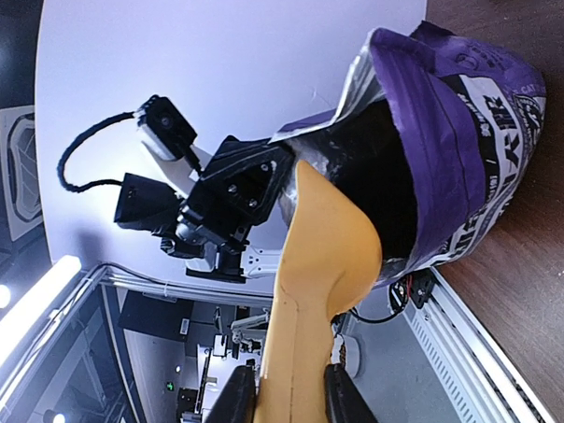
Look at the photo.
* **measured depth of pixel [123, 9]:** 553 millimetres
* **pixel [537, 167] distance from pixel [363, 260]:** 302 millimetres
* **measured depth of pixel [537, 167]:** 279 millimetres
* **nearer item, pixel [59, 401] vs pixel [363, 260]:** pixel [363, 260]
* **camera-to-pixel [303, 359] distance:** 89 millimetres
